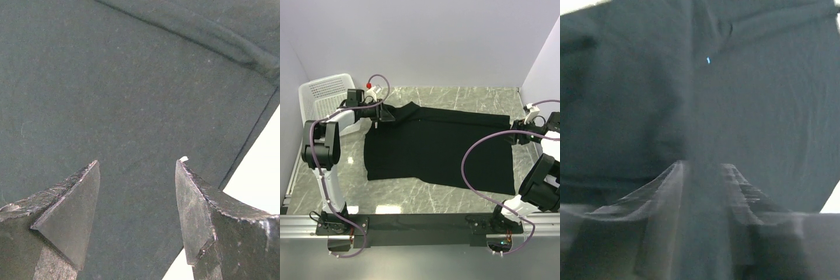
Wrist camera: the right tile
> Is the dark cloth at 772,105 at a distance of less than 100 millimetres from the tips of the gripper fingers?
nope
